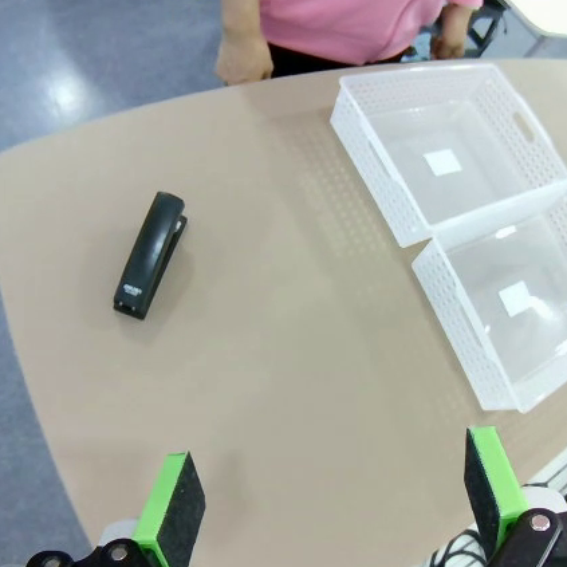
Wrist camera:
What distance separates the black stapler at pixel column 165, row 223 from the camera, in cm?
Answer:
Maybe 43.7 cm.
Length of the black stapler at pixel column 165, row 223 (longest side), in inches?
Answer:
It measures roughly 4.7 in.
